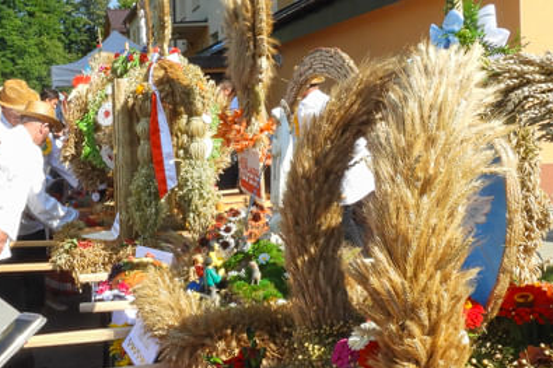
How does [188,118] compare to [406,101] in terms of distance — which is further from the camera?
[188,118]

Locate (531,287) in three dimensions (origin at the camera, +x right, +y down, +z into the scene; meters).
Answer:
(0.73, 0.30, 2.25)

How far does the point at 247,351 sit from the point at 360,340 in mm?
850

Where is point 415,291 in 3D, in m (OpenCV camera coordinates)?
(0.31, 0.25, 1.76)

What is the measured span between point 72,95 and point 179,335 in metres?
4.00

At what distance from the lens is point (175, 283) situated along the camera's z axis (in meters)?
3.29

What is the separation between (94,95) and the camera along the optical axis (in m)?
5.79

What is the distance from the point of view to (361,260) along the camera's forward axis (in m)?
1.83

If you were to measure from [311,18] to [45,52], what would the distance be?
46715mm

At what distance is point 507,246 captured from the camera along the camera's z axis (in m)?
1.93

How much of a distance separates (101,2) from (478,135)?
76003 mm

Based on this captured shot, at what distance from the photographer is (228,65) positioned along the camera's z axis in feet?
16.6

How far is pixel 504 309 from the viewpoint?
224 cm

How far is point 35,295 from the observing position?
686cm

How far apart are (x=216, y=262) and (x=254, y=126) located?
4.82ft

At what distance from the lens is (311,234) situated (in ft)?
7.64

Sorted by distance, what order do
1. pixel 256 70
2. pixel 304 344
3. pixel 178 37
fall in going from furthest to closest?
pixel 178 37 > pixel 256 70 > pixel 304 344

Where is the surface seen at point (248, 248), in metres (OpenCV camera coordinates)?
(-0.14, 0.32, 3.71)

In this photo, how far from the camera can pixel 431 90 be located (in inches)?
70.0

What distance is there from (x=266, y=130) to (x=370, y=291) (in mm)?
3097

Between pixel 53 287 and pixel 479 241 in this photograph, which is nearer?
pixel 479 241

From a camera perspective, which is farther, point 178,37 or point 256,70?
point 178,37

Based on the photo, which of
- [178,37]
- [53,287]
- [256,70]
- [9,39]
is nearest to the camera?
[256,70]
